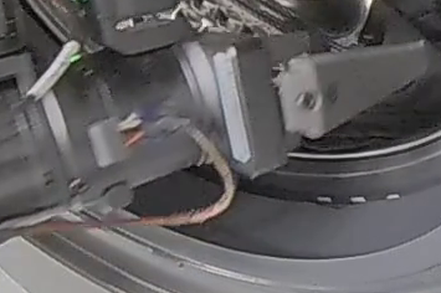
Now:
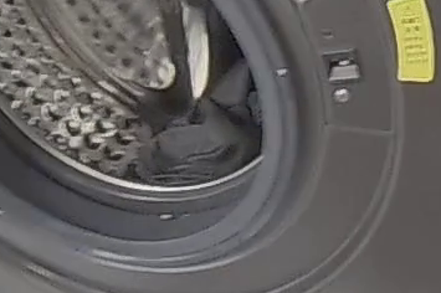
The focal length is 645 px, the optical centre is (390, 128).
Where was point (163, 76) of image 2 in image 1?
out of view
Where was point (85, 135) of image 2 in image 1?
hidden
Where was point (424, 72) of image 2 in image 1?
out of view
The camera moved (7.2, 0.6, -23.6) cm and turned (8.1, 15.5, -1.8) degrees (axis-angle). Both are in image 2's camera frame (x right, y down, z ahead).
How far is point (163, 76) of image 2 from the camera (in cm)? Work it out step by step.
Match in image 1: out of view, so can't triangulate
Estimated depth ≈ 75.3 cm
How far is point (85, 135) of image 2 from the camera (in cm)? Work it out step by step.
Match in image 1: hidden, so can't triangulate
Estimated depth ≈ 70.6 cm
